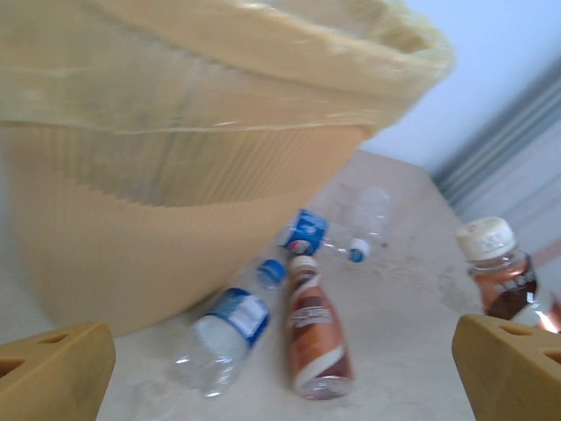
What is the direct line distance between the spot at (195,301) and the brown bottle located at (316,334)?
0.122 meters
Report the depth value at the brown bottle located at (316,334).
0.338 meters
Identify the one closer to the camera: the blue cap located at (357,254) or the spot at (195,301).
the spot at (195,301)
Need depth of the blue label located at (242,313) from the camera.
0.312 meters
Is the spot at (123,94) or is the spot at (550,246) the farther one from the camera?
the spot at (550,246)
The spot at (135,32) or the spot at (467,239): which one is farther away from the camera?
the spot at (467,239)
